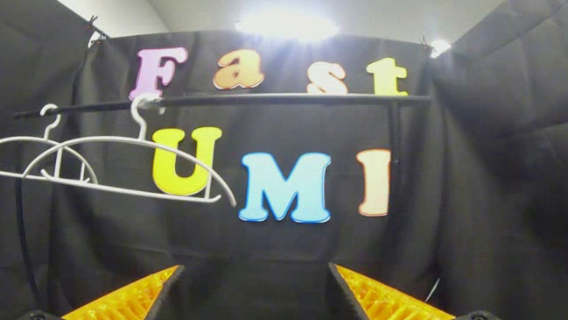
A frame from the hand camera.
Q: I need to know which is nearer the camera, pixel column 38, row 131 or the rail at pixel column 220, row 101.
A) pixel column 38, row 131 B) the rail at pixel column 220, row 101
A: B) the rail at pixel column 220, row 101
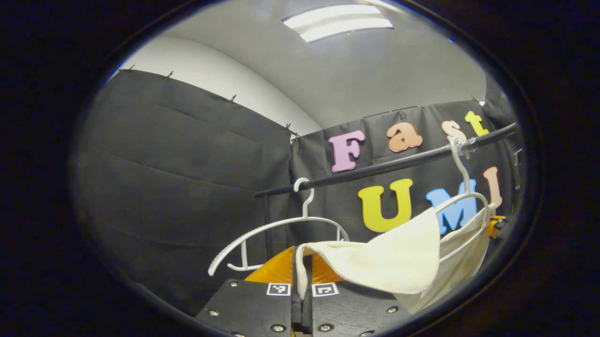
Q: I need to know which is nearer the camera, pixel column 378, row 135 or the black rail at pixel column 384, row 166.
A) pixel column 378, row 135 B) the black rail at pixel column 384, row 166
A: B) the black rail at pixel column 384, row 166
